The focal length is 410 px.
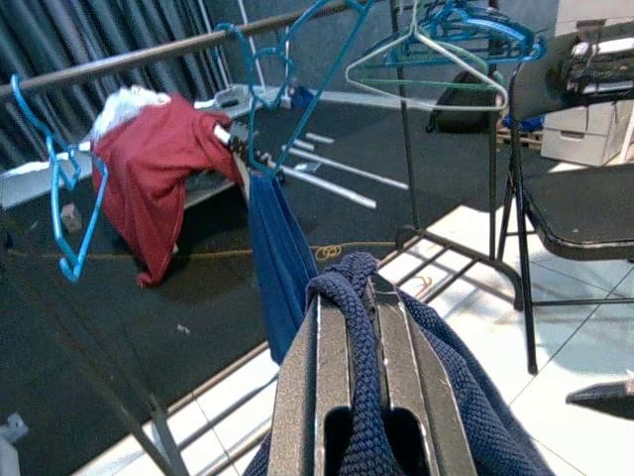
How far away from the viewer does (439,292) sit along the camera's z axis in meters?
1.179

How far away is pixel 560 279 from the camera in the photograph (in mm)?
1301

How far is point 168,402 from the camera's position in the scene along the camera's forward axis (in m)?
1.178

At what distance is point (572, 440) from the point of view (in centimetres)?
89.9

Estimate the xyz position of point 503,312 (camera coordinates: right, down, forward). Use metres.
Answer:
(0.549, 0.228, 1.215)

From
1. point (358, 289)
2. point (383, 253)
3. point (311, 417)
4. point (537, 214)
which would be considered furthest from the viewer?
point (383, 253)

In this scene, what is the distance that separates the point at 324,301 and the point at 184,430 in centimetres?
117.7

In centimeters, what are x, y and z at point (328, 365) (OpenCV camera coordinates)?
(0.1, 2.3, 7.3)

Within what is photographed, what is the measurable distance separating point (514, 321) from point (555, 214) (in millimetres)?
362

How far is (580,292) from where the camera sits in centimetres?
124.8

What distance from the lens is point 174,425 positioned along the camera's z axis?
1.106m

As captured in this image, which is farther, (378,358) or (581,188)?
(581,188)

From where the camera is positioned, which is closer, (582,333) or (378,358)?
(378,358)

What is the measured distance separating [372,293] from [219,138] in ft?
5.471

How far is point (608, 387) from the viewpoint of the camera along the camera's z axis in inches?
12.02

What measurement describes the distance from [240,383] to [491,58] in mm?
1044

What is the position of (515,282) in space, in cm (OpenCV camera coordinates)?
(57.0, 13.2, 118.4)

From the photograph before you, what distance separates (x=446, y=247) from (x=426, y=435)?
1336 millimetres

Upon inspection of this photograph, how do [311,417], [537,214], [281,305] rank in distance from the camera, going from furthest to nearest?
1. [537,214]
2. [281,305]
3. [311,417]

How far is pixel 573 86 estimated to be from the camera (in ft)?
3.296

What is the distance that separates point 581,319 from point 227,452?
1039mm

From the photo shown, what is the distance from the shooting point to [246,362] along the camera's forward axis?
1.208m

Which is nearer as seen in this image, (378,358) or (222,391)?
(378,358)
